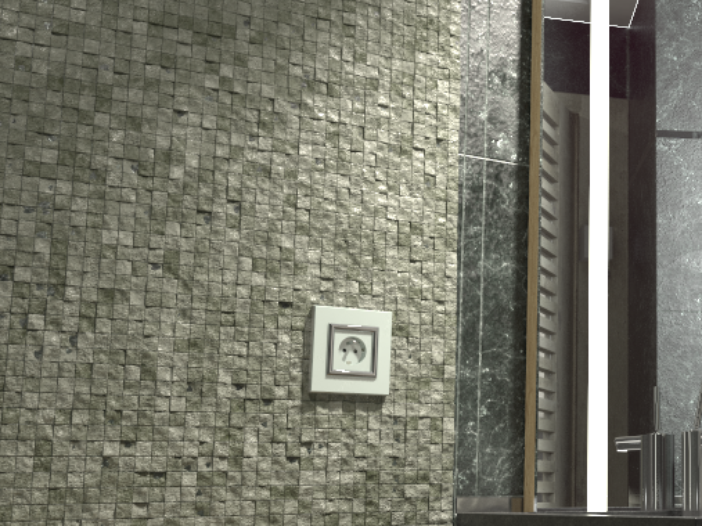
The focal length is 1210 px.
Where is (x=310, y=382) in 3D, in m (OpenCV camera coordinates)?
(-0.06, 0.18, 1.85)

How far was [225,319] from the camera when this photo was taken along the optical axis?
72.0 inches

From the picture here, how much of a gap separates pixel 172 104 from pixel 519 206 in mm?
573

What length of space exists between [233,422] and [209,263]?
0.23 metres

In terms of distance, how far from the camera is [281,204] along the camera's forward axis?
1.88 m

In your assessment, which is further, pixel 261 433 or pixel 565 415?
pixel 565 415

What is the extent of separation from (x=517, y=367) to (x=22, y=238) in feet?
2.47

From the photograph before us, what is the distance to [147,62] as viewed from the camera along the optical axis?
6.06ft

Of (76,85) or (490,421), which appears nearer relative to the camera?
(76,85)

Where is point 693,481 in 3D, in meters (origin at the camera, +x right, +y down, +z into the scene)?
(0.56, 0.37, 1.95)

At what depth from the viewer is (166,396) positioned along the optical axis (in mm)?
1786

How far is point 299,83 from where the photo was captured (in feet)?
6.33

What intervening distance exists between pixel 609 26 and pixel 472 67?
27 centimetres

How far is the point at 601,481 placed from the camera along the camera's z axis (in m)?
1.96

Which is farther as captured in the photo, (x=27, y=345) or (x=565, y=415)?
(x=565, y=415)

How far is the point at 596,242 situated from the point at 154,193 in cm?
71

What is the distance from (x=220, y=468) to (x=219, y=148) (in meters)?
0.46

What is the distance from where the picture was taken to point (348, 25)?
197 cm

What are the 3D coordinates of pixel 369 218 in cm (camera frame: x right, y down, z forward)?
(3, -7, 193)

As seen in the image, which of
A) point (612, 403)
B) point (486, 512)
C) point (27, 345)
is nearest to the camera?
point (27, 345)

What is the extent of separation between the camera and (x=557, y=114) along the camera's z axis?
204cm

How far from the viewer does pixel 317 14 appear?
6.42 feet

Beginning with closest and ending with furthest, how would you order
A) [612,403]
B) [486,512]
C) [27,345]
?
[27,345]
[486,512]
[612,403]
